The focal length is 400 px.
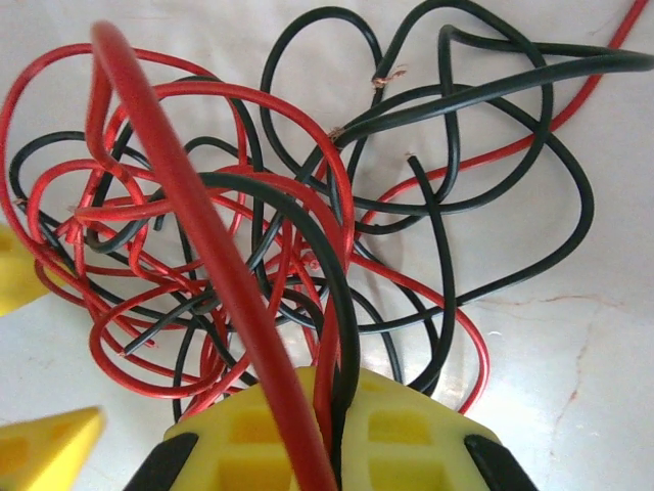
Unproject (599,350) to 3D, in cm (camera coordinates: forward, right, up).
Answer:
(13.1, 9.0, -3.5)

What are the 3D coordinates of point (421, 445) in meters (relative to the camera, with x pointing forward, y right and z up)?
(0.062, 0.015, -0.031)

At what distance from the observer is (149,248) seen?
192mm

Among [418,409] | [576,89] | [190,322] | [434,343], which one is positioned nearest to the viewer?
[418,409]

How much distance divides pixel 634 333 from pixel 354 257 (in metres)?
0.09

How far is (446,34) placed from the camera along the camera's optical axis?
0.13 meters

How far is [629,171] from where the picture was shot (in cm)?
12.1

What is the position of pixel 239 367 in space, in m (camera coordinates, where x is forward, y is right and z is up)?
(0.142, -0.030, -0.043)

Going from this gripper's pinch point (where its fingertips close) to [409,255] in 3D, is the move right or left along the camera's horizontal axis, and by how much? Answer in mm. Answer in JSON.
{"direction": "right", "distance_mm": 30}

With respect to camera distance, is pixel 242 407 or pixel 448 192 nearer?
pixel 242 407

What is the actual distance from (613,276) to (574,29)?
77 mm

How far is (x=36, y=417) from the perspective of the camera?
0.801ft

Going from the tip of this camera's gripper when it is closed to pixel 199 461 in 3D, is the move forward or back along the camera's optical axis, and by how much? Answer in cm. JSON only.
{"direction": "back", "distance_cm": 3.7}

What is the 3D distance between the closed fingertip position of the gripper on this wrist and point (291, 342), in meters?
0.08

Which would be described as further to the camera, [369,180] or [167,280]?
[167,280]

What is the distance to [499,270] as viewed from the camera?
5.45 inches

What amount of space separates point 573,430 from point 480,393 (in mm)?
32

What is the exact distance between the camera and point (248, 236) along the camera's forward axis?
0.17 metres

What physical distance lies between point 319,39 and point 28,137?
0.17m

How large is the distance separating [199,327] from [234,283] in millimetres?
140

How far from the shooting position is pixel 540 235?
13.2 centimetres

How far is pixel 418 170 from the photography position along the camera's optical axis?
0.14 metres

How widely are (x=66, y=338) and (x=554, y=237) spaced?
9.61 inches

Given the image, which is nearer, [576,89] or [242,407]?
[242,407]

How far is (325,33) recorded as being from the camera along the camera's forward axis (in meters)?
0.15

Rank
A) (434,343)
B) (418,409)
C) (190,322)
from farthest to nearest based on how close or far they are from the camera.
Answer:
1. (190,322)
2. (434,343)
3. (418,409)

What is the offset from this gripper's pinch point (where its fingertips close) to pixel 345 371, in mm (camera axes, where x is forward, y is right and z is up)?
(-28, 2, 13)
